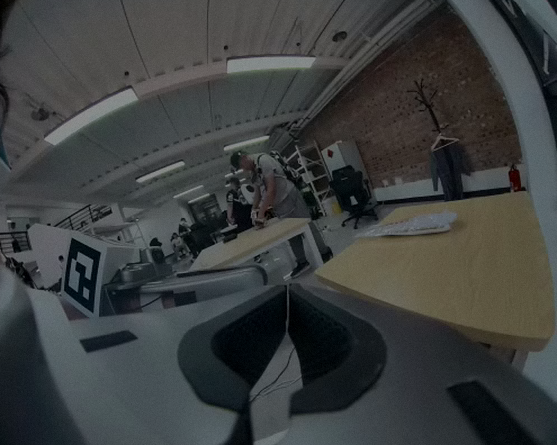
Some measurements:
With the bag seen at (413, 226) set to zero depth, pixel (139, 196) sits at 4.11 metres.
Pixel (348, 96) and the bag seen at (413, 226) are 3.48 metres apart.
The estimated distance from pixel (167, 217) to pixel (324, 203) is 5.01 metres.
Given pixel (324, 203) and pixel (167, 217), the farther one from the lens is pixel (167, 217).
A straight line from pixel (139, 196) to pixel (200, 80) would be 4.71 metres long.
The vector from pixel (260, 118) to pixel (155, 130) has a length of 2.40 metres.
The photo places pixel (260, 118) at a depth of 3.71 metres.
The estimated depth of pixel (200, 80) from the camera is 1.58 metres.
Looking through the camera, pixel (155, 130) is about 2.42 metres away.
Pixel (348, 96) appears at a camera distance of 2.69 metres.
